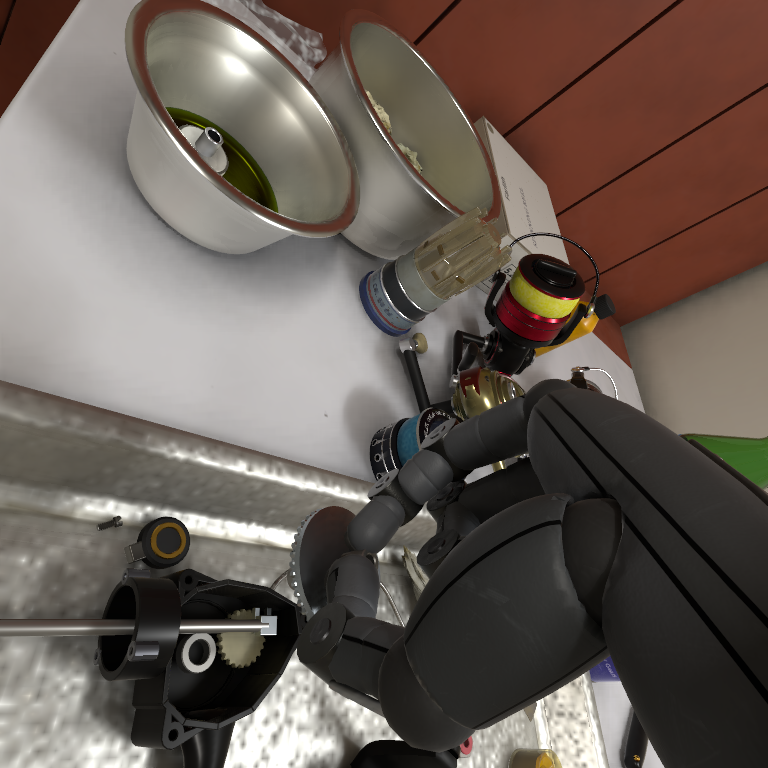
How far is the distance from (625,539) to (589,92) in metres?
0.57

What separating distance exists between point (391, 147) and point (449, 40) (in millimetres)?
273

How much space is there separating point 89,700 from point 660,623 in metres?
0.17

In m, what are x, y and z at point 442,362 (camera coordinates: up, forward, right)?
(0.016, 0.394, 0.044)

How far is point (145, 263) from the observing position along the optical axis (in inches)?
9.38

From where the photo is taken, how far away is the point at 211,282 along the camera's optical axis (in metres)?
0.26

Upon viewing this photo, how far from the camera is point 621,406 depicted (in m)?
0.10

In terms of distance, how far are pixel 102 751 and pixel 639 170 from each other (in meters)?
0.68

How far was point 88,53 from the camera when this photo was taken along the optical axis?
261 mm

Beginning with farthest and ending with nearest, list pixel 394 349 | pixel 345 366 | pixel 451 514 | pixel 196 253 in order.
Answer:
pixel 394 349, pixel 345 366, pixel 196 253, pixel 451 514

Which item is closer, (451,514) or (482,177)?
(451,514)

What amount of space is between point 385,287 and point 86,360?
18.5 cm

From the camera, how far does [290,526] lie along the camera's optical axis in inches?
9.26

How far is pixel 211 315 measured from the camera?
25.4cm

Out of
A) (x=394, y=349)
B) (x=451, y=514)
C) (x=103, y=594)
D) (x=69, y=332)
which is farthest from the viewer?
(x=394, y=349)

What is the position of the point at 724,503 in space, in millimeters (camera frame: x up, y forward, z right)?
(-15, 68, 44)

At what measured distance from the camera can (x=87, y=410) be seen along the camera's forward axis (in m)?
0.17

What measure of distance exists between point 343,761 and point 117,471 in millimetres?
148

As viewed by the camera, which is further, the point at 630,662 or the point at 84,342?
the point at 84,342

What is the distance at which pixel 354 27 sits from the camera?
0.32 metres

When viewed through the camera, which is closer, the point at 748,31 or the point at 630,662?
the point at 630,662

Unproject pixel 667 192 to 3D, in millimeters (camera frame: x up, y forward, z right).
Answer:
(226, 621, 335)

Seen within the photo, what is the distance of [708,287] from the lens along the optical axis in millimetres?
759
